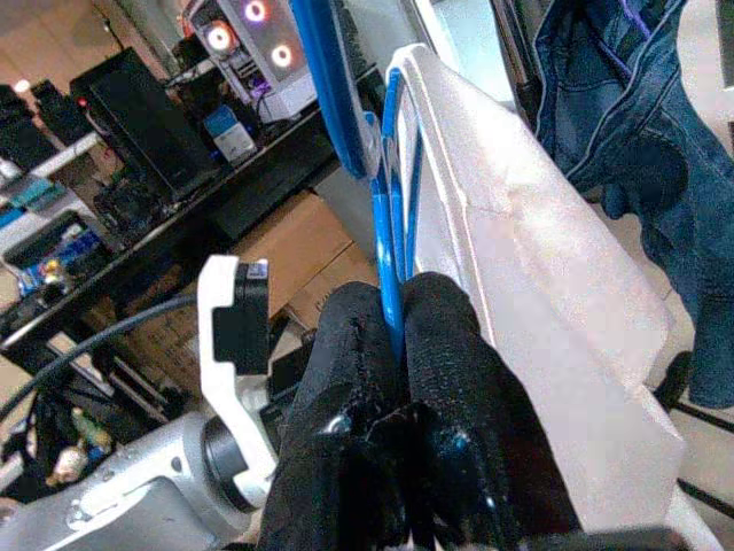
camera to the surface at (x=51, y=524) distance pls
[1] 72.5 in [2] 35.4 in [3] 8.4 in [4] 17.3 in
=> 3
What distance separates the surface at (x=171, y=473) from the camera?
[1] 16.8 in [2] 8.4 in [3] 65.9 in [4] 33.2 in
=> 2
Range to the surface at (x=354, y=310)?
[1] 1.6 in [2] 3.2 in [3] 0.4 in [4] 0.8 in
=> 2
For this image, is the camera closer to the surface at (x=544, y=35) or not, when compared with the surface at (x=215, y=436)?
[1] No [2] Yes
=> 1
Which is the closer of the two, the surface at (x=707, y=235) or the surface at (x=399, y=309)?
[1] the surface at (x=707, y=235) [2] the surface at (x=399, y=309)
=> 2
